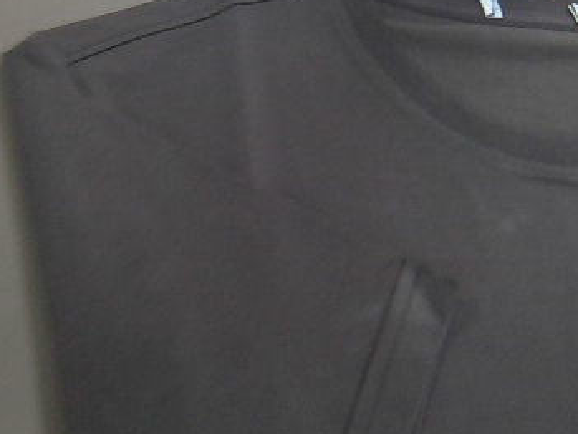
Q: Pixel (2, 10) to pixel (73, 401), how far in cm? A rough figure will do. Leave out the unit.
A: 16
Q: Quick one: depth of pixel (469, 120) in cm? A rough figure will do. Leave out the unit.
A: 34
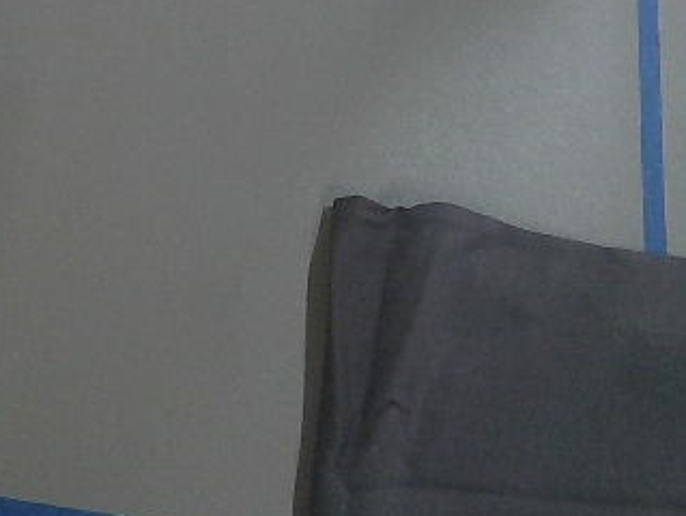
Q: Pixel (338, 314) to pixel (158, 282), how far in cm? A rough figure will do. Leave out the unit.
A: 7
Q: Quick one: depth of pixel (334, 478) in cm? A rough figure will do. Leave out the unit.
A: 37
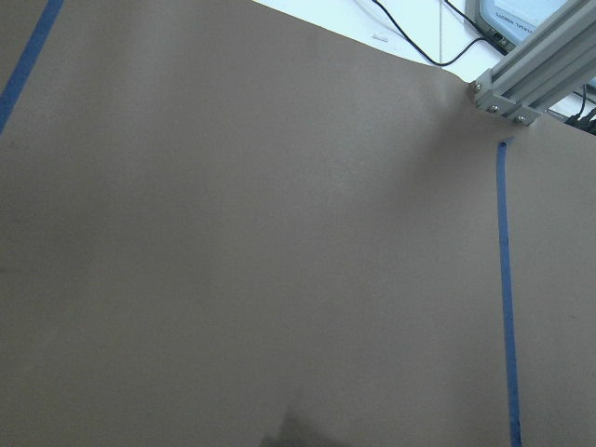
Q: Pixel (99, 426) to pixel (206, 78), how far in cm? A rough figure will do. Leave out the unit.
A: 25
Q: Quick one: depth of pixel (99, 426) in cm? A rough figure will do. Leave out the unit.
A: 24
